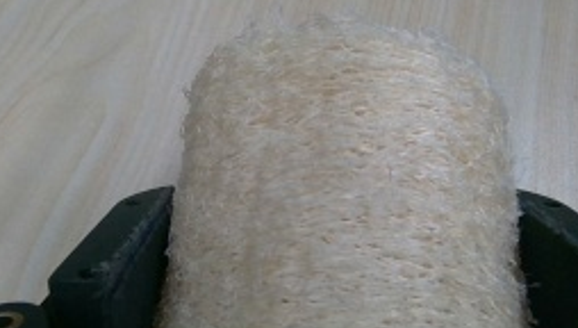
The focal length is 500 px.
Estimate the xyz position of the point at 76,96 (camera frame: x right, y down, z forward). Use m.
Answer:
(-0.065, -0.020, 0.152)

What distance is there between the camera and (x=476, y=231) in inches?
2.40

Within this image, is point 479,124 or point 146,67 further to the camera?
point 146,67

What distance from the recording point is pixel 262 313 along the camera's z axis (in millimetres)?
54

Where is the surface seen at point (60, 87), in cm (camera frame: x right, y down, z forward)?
(-7.1, -2.3, 15.4)

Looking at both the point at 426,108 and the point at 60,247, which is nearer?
the point at 426,108

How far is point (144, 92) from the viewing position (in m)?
0.153

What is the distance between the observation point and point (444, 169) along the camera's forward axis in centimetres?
6.2

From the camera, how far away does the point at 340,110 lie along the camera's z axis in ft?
0.207

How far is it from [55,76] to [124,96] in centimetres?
2.4

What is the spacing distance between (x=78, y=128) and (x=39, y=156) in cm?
1.3

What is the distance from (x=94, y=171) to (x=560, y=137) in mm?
135

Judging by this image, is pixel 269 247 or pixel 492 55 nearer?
pixel 269 247

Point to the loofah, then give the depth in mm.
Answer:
(344,258), 54 mm

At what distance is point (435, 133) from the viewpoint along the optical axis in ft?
0.209

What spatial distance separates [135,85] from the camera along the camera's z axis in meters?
0.154

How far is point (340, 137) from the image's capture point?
61 millimetres
